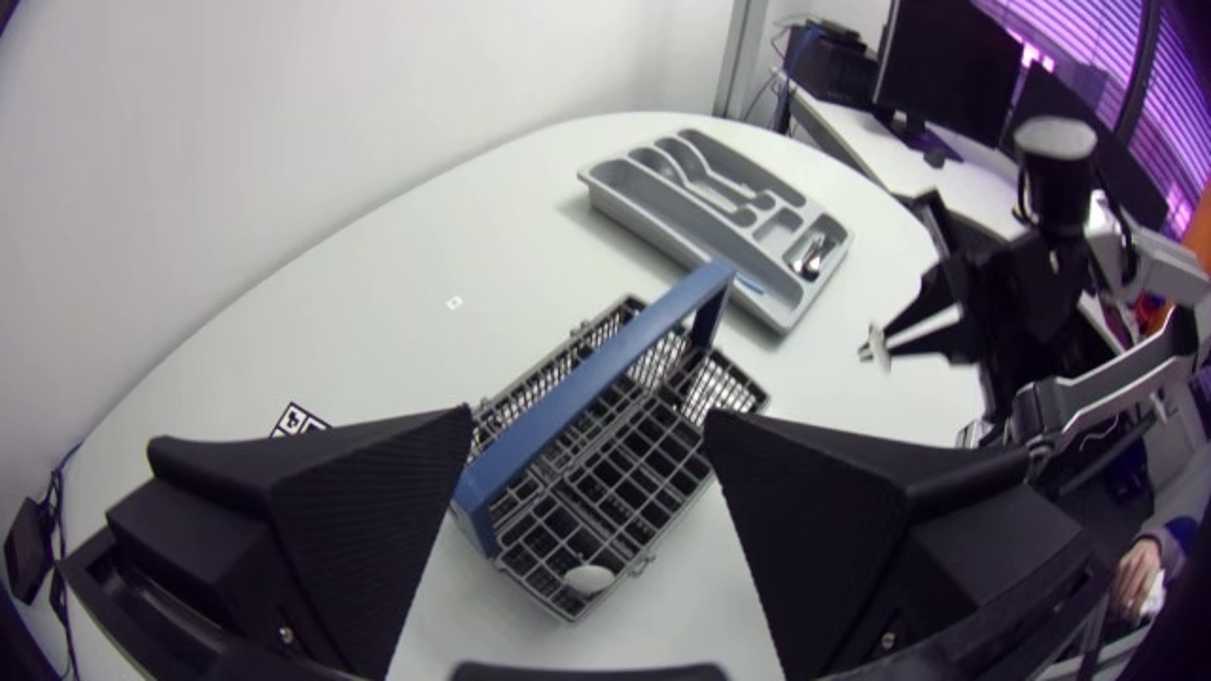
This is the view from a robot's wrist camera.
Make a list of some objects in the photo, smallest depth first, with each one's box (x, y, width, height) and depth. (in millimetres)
- dishwasher cutlery basket: [452, 263, 316, 357], 256 mm
- metal spoon: [799, 236, 37, 46], 552 mm
- metal spoon: [783, 233, 42, 41], 567 mm
- gray cutlery tray: [579, 129, 274, 206], 571 mm

